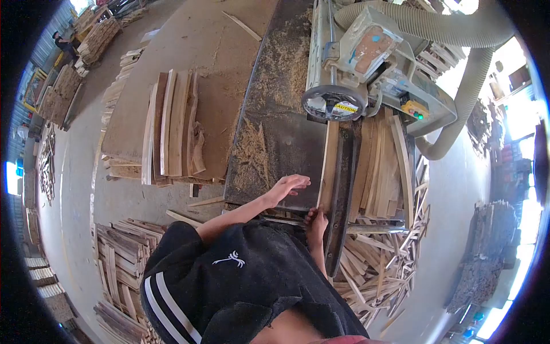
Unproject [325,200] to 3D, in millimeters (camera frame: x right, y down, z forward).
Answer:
(172, 130, 632)

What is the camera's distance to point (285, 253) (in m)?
0.328

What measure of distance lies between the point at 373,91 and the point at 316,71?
0.238 m

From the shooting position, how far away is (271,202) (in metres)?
0.506

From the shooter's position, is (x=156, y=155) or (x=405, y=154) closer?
(x=156, y=155)

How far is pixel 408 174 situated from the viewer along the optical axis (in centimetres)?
61.0

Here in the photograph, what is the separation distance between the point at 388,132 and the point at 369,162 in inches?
6.20

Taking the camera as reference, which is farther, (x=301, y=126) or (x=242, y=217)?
(x=301, y=126)

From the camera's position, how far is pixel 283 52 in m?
0.730

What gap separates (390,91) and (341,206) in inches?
21.27

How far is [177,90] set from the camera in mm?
609

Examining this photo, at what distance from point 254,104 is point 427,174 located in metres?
2.274

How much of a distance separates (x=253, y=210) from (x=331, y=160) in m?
0.354

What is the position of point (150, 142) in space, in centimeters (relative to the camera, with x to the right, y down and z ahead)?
(-50.8, -9.0, 55.6)

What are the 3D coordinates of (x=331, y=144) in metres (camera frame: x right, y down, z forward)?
(0.204, -0.080, 0.668)

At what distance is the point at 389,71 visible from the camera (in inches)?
17.94

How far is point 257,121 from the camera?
669mm

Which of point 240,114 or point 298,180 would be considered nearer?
point 298,180

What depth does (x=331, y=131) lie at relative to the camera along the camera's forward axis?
0.681 meters

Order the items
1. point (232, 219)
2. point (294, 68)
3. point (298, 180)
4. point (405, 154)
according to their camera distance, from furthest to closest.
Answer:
point (294, 68) → point (405, 154) → point (298, 180) → point (232, 219)

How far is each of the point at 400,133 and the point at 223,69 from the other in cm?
84.6

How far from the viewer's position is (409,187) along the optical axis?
0.609m

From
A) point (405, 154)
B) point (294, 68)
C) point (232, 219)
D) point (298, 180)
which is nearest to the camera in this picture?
point (232, 219)
